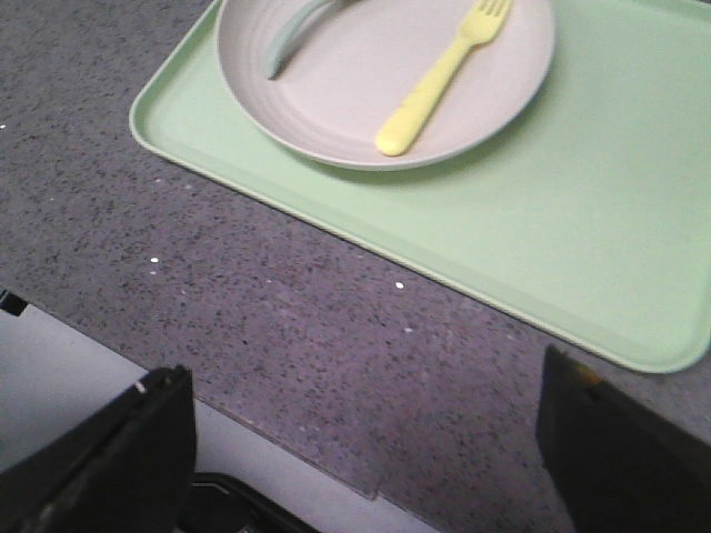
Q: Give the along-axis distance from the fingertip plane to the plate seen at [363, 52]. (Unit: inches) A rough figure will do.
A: 13 inches
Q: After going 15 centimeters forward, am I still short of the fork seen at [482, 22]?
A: Yep
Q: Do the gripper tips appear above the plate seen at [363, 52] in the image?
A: Nope
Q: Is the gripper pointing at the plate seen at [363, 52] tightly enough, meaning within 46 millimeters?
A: Nope
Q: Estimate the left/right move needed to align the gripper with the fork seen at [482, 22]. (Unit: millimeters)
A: 89 millimeters right
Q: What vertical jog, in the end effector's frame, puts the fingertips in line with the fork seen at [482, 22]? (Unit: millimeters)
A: 87 millimeters up
